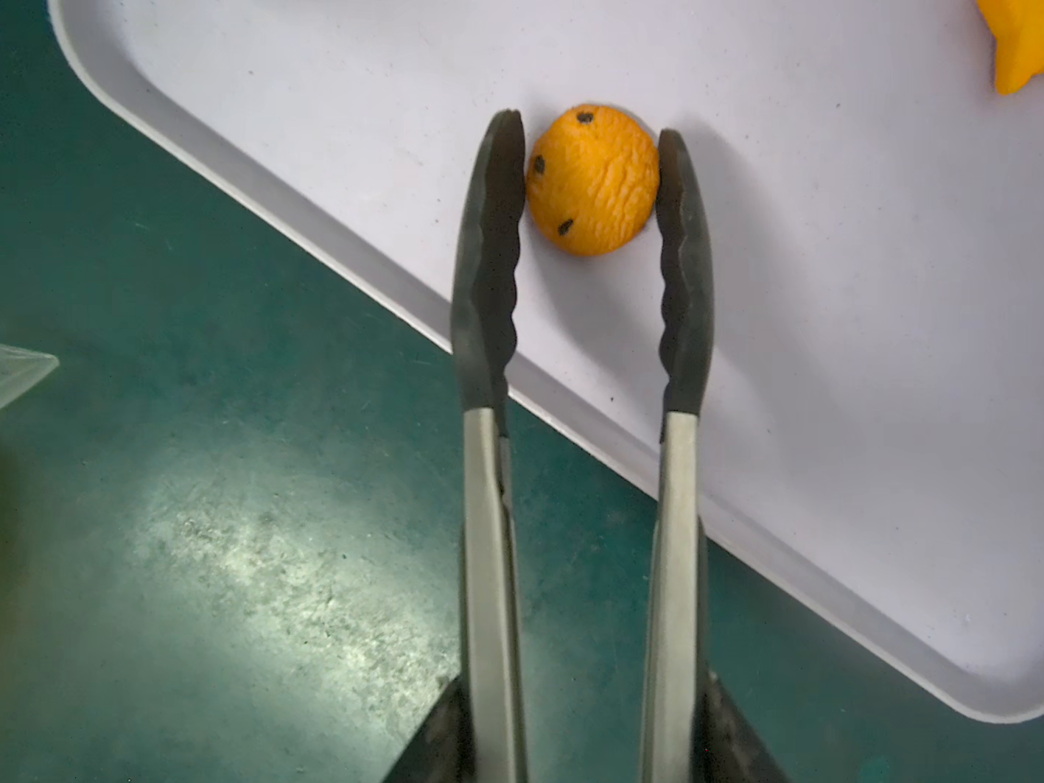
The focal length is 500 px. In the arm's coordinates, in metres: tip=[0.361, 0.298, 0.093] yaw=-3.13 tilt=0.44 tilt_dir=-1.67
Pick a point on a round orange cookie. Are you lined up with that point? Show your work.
Round orange cookie: at (591, 174)
Going straight down, the gripper lands at: (570, 581)
Gap right in the picture ≈ 0.005 m
Gap up in the picture ≈ 0.120 m
Picture right, in the arm's axes = (cos(yaw), sin(yaw)) = (cos(-3.13), sin(-3.13)) = (-1.000, -0.012)
Picture up, in the arm's axes = (-sin(yaw), cos(yaw)) = (0.012, -1.000)
Move = gap right * picture right + gap up * picture up = 0.005 * (-1.000, -0.012) + 0.120 * (0.012, -1.000) = (-0.004, -0.120) m
New position = tip + move = (0.361, 0.298) + (-0.004, -0.120) = (0.357, 0.178) m
Length of the move = sqrt((-0.004)^2 + (-0.120)^2) = 0.120 m
Lined up (within 0.02 m)? 0.120 >= 0.02, so no
